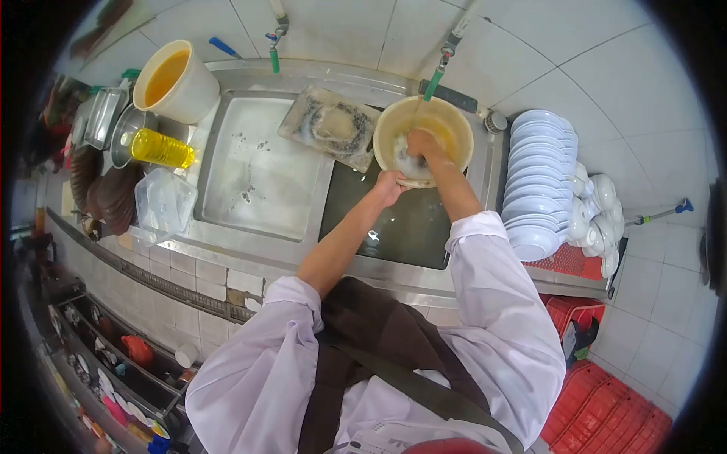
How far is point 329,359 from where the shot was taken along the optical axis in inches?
9.41

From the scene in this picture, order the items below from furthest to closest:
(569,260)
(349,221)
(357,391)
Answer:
(569,260) → (349,221) → (357,391)

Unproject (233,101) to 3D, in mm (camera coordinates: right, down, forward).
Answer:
(-485, -481, 628)

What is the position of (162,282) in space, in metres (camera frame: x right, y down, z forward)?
(-1.888, 0.424, 1.464)

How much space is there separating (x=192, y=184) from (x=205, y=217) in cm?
13.2

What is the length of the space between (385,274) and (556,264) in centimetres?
76.0

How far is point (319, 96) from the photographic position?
1.938 feet

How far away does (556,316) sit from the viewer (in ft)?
3.327

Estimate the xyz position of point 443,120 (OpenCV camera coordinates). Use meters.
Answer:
(0.213, -0.329, 0.583)

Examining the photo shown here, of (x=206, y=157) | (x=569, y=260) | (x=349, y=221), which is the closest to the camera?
(x=349, y=221)

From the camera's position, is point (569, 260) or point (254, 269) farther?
point (569, 260)

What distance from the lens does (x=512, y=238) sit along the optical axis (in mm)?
612

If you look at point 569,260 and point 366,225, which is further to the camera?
point 569,260

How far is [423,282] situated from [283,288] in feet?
1.528

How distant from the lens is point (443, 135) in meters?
0.637

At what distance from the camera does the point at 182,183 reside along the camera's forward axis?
1.896ft

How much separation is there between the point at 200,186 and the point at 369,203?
1.887ft

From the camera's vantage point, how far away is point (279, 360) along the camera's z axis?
19.0 centimetres

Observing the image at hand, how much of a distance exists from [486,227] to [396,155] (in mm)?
414

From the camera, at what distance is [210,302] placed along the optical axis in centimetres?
155.8

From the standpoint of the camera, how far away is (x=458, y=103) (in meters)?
0.603

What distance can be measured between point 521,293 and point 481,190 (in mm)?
549

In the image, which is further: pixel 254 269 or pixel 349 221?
pixel 254 269
